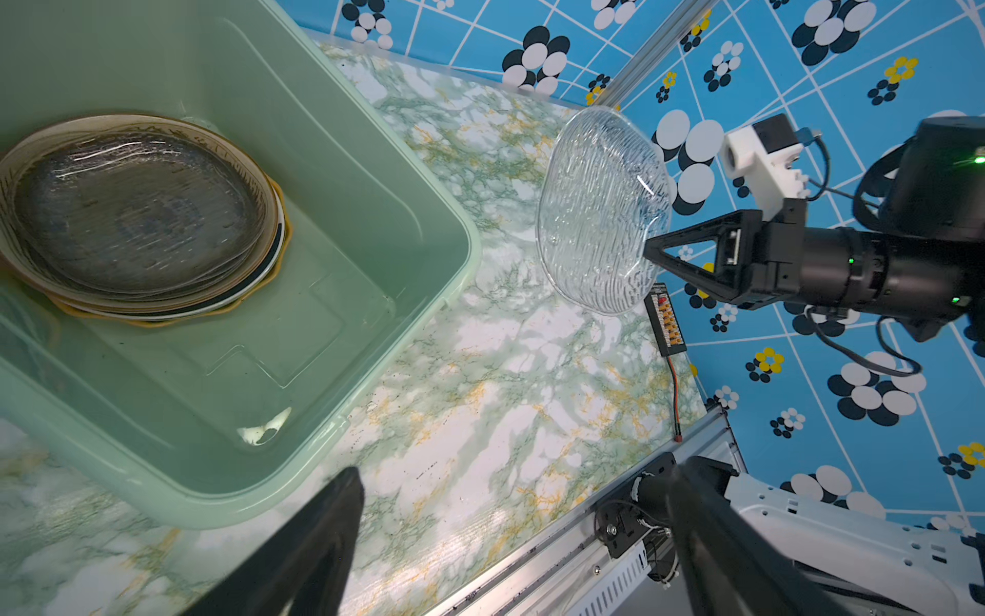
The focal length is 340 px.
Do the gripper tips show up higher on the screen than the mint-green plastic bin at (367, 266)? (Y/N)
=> N
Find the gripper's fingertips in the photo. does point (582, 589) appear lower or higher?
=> lower
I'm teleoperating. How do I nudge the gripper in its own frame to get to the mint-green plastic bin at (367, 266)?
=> 6.7 inches left, 3.0 inches down, 12.7 inches forward
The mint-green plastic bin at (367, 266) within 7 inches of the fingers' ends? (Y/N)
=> N
